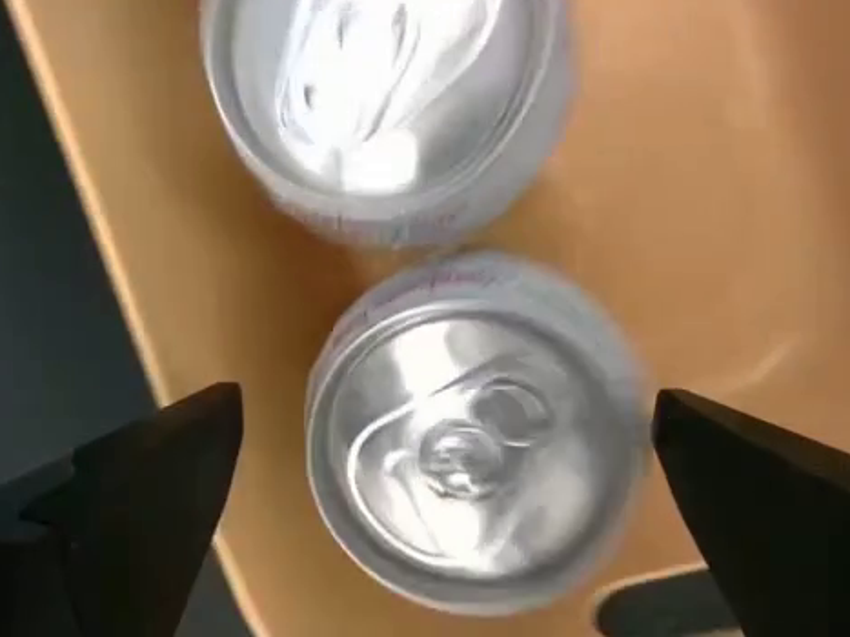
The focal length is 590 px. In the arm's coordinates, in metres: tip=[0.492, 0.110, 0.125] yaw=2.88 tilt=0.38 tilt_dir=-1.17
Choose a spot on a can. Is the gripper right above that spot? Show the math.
Can: pixel (468, 437)
Going straight down, the gripper lands at: (451, 417)
Error right in the image: about 0.006 m
Error up in the image: about 0.002 m
Image right, in the arm's axes = (cos(yaw), sin(yaw)) = (cos(2.88), sin(2.88)) = (-0.966, 0.259)
Image up, in the arm's axes = (-sin(yaw), cos(yaw)) = (-0.259, -0.966)
Move = error right * image right + error up * image up = 0.006 * (-0.966, 0.259) + 0.002 * (-0.259, -0.966) = (-0.006, 0.000) m
New position = tip + move = (0.492, 0.110) + (-0.006, 0.000) = (0.486, 0.110) m
Distance to move = sqrt((-0.006)^2 + 0.000^2) = 0.006 m
Lined up (within 0.02 m)? 0.006 < 0.02, so yes
